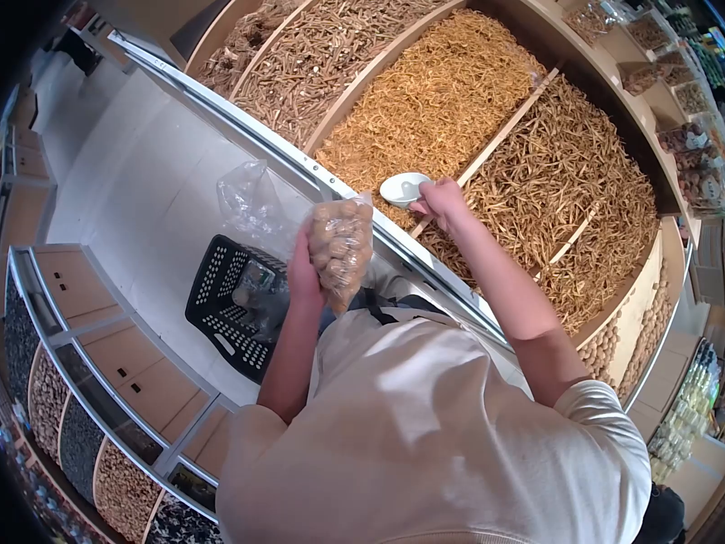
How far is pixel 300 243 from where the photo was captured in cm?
44.7

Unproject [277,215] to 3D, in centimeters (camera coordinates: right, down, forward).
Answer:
(-14.1, -9.3, 43.8)

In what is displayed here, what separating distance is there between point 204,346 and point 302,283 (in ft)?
4.372

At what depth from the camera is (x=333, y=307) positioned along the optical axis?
47.9 cm

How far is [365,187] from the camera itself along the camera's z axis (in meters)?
0.621

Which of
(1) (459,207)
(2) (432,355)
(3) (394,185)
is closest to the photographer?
(2) (432,355)

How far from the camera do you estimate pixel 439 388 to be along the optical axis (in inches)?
11.95

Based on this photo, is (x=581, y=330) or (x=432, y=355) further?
(x=581, y=330)

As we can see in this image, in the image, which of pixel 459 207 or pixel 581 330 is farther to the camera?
pixel 581 330

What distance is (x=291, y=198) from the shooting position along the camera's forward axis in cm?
155.9

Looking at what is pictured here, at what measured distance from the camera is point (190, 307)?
932 mm

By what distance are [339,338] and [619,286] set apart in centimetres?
79.3

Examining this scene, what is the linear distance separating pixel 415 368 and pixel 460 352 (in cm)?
7.5

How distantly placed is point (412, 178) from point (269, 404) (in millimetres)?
538

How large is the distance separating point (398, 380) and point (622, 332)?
3.141 ft

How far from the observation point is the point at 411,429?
0.244m

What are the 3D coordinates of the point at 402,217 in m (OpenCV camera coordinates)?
(0.093, -0.128, 0.640)

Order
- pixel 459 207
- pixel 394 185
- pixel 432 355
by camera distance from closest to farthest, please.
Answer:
1. pixel 432 355
2. pixel 459 207
3. pixel 394 185

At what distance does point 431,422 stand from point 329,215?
0.331m

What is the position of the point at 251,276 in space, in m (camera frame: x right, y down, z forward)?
(-0.555, 0.017, 1.310)

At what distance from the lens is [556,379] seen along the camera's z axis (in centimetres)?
26.2

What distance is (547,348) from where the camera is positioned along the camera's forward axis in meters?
0.304
